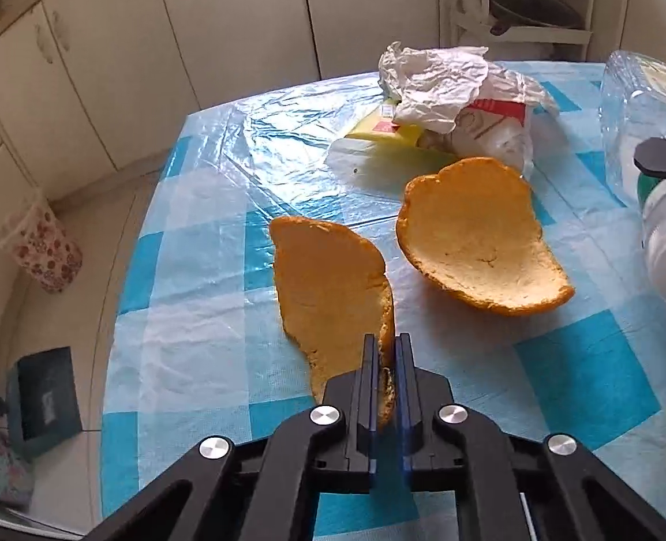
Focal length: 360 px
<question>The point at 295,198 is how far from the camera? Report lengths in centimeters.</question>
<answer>Its depth is about 20.6 centimeters.</answer>
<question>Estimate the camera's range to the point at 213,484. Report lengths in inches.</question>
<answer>Maybe 2.3 inches.</answer>
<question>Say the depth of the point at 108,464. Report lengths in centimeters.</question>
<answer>It's 12.3 centimeters away.</answer>
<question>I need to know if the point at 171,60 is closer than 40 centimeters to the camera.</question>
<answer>No</answer>
